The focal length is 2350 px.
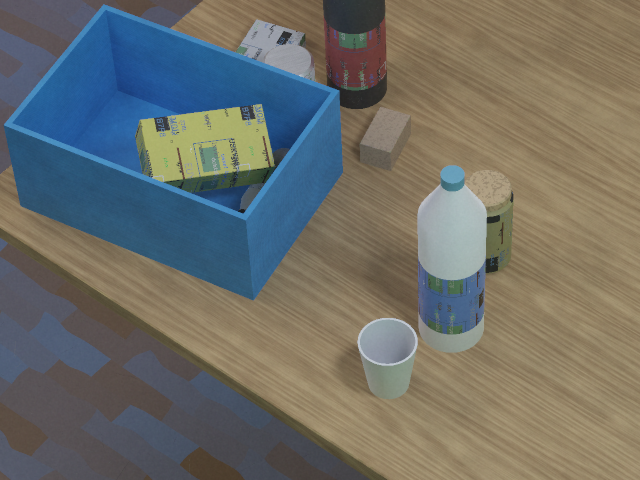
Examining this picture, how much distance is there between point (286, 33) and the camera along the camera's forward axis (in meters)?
3.491

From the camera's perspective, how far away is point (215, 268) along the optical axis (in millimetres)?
3198

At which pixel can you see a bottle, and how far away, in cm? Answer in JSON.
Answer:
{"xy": [451, 264], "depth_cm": 299.6}

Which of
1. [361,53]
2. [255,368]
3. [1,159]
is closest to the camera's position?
[255,368]

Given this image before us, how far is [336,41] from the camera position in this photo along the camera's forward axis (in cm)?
333.3

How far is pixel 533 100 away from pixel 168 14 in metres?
1.289

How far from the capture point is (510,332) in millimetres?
3157

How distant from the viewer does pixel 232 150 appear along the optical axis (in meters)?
3.219

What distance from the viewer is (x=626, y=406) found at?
10.080 feet

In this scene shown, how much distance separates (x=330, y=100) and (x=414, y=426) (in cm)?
47.0

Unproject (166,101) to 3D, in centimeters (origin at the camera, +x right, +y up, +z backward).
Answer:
(-22.4, 20.2, -342.5)

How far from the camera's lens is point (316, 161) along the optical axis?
323.8 centimetres

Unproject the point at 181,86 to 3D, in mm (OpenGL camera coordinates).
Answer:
(-199, 221, -3380)

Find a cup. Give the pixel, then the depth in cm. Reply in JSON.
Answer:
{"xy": [388, 356], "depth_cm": 311.2}

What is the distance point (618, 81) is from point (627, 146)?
12.8 centimetres

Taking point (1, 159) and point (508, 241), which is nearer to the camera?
point (508, 241)

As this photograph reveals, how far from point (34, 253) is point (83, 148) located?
19.3 centimetres

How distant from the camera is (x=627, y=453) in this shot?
3.025 metres

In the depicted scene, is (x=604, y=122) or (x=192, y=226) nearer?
(x=192, y=226)
